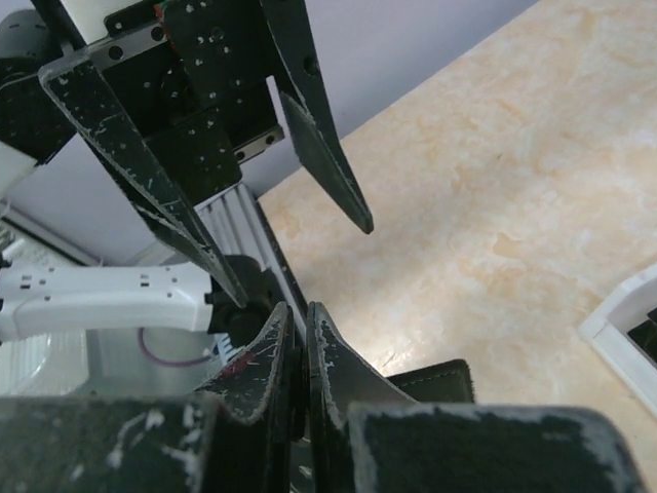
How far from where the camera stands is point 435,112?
67.3 centimetres

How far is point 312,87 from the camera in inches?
8.13

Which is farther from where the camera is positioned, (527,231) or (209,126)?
(527,231)

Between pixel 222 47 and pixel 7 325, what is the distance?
0.34 meters

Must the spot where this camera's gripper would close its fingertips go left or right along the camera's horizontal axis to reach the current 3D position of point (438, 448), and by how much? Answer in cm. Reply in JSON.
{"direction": "right", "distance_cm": 1.6}

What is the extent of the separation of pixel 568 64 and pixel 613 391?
1.441 ft

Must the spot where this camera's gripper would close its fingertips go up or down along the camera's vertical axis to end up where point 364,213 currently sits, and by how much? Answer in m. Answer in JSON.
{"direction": "up", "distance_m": 0.037}

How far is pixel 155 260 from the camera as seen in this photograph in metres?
0.77

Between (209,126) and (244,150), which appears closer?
(209,126)

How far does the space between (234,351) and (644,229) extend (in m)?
0.50

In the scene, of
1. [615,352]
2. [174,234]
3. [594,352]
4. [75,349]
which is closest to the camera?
[174,234]

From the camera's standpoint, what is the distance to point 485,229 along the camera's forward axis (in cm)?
54.1

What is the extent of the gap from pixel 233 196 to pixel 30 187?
307 mm

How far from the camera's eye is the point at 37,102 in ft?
0.83

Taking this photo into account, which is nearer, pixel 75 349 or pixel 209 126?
pixel 209 126

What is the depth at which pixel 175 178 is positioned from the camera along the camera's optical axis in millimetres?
231

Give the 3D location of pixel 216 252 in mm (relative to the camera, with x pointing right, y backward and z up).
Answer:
(-50, -196, -3)

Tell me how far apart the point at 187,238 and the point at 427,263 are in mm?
395

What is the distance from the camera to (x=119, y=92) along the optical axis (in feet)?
0.66

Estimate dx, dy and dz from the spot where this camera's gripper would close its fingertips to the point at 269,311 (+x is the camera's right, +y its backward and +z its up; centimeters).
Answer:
(-5.9, -35.5, -5.3)

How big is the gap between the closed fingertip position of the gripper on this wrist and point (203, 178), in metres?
0.12

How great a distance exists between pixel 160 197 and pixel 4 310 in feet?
0.96

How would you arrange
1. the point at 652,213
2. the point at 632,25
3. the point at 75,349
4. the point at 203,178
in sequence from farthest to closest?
the point at 75,349 → the point at 632,25 → the point at 652,213 → the point at 203,178

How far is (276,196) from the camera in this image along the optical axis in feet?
2.39

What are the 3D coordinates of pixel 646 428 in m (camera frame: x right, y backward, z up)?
(0.271, -0.382, -0.156)

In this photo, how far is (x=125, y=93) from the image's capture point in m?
0.20

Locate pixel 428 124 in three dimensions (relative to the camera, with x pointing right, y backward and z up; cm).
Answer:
(14.8, -66.6, 18.1)
